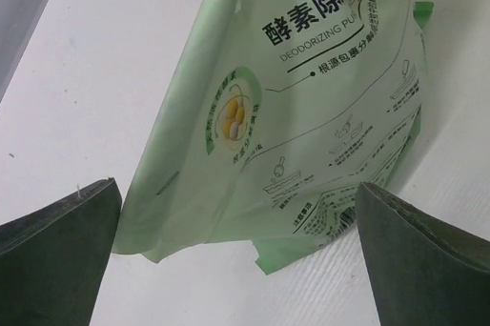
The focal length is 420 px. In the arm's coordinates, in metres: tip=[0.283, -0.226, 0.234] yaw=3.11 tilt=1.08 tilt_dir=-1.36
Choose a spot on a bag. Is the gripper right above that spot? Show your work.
Bag: at (289, 113)
Where the gripper would land: (336, 194)
Gap right in the picture ≈ -0.010 m
Gap up in the picture ≈ 0.045 m
Picture right, in the arm's axes = (cos(yaw), sin(yaw)) = (cos(3.11), sin(3.11)) = (-1.000, 0.032)
Picture up, in the arm's axes = (-sin(yaw), cos(yaw)) = (-0.032, -1.000)
Move = gap right * picture right + gap up * picture up = -0.010 * (-1.000, 0.032) + 0.045 * (-0.032, -1.000) = (0.009, -0.045) m
Target = tip + move = (0.283, -0.226) + (0.009, -0.045) = (0.292, -0.271) m
Length of the move = sqrt(0.009^2 + (-0.045)^2) = 0.046 m
Lined up (within 0.02 m)? 0.046 >= 0.02, so no
